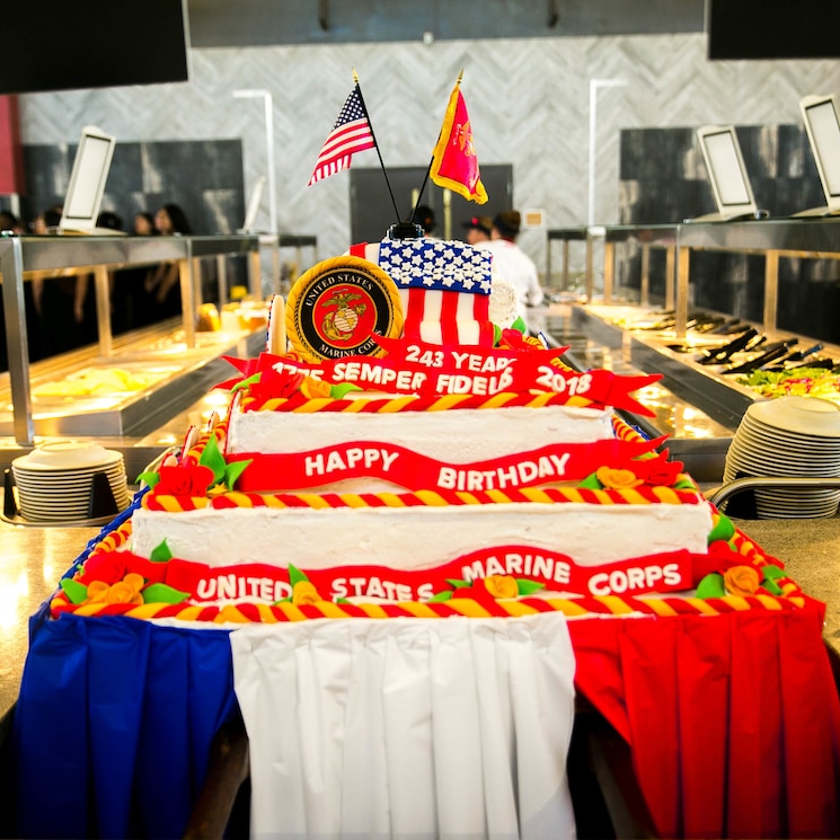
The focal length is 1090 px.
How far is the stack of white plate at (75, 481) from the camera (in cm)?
287.5
